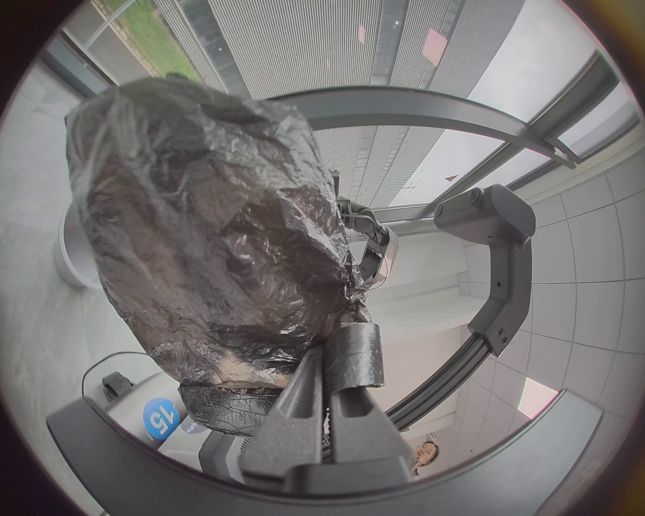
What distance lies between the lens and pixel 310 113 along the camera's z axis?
1.582 ft
